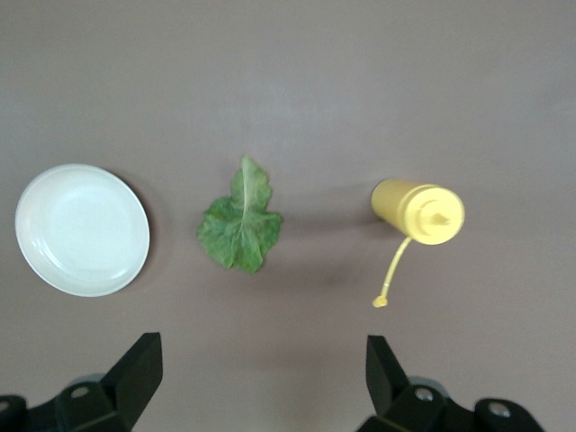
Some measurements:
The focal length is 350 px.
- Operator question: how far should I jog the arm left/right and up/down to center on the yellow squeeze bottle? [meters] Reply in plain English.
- The lateral and vertical move bringing the gripper in line with the yellow squeeze bottle is 0.154m to the right and 0.043m up.
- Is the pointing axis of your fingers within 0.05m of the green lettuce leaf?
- No.
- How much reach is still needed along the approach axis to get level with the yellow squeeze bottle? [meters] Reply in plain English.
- Projected onto the approach axis, the distance from the fingertips to the yellow squeeze bottle comes to 0.199m.
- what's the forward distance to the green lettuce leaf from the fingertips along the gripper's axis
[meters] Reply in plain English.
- The remaining forward travel before the fingers are even with the green lettuce leaf is 0.365m.
